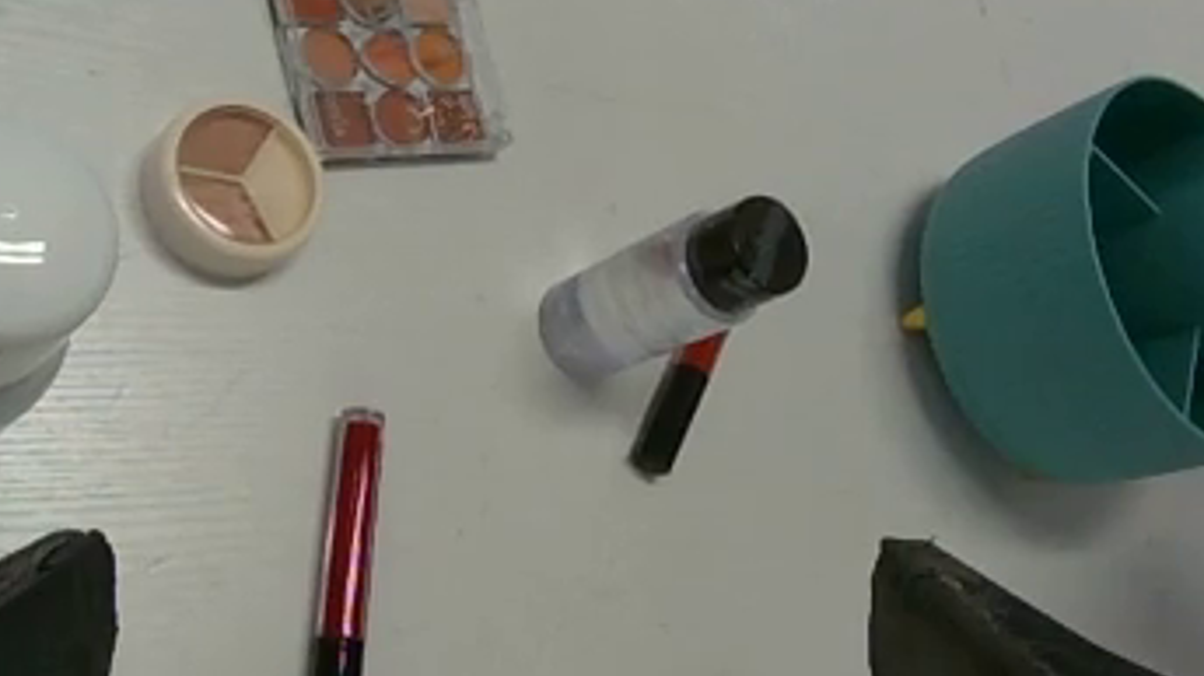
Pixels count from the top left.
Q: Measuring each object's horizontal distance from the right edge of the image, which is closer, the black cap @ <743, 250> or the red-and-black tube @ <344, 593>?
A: the black cap
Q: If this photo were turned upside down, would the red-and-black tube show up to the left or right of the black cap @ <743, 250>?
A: right
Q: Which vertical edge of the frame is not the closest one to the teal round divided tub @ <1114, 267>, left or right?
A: left
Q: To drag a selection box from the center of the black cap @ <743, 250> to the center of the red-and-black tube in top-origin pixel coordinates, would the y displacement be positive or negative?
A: positive
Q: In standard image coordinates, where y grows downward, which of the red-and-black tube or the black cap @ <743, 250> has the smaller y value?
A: the black cap
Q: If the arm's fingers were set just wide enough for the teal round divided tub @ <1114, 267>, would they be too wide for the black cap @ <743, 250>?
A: yes
